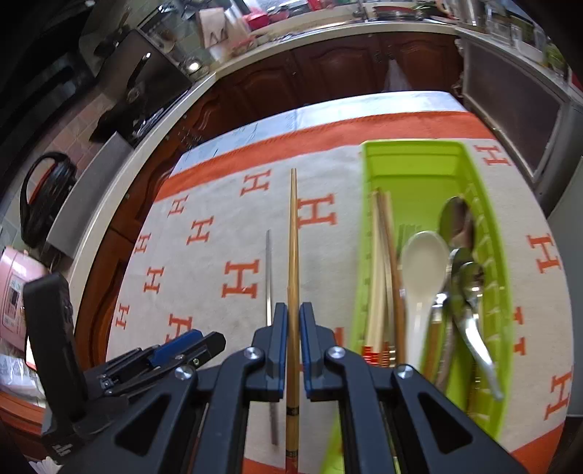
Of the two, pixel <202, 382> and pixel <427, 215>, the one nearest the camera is pixel <202, 382>.
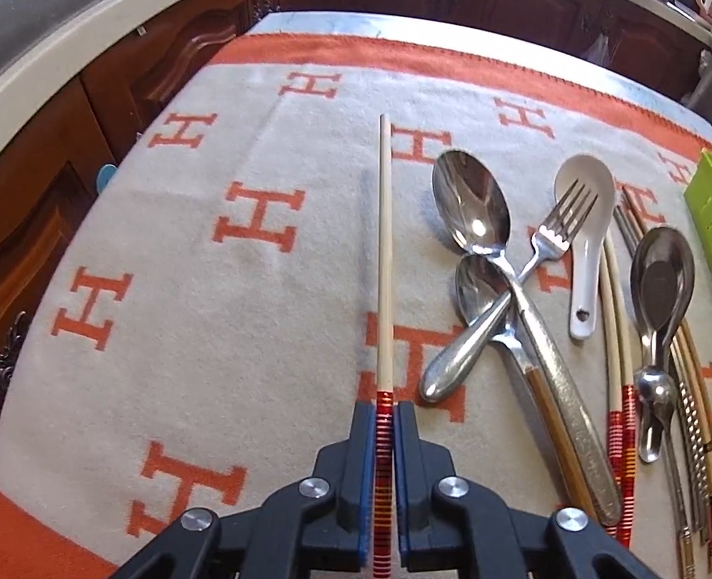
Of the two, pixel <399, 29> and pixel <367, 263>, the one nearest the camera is pixel <367, 263>.
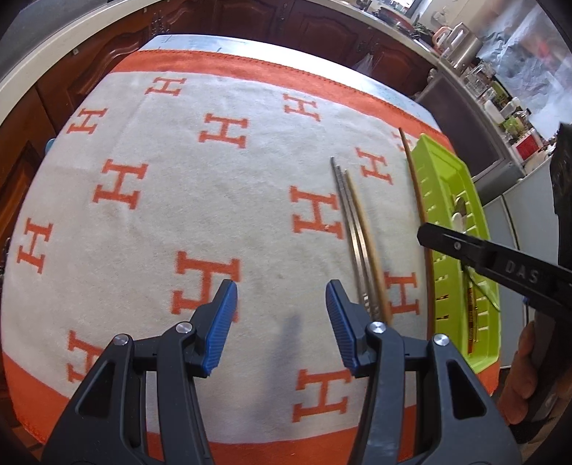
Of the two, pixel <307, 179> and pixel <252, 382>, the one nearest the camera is pixel <252, 382>.
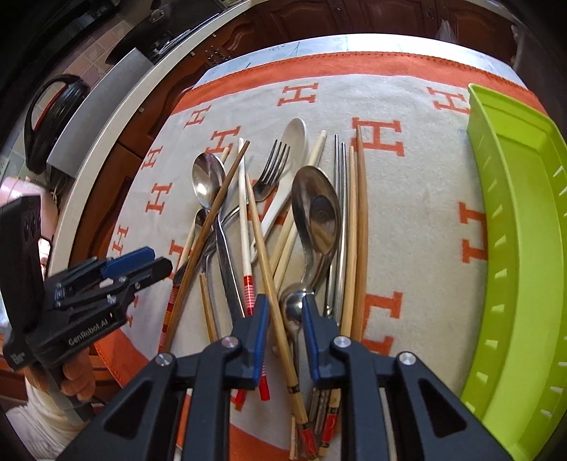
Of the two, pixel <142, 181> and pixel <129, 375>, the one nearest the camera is pixel <129, 375>.
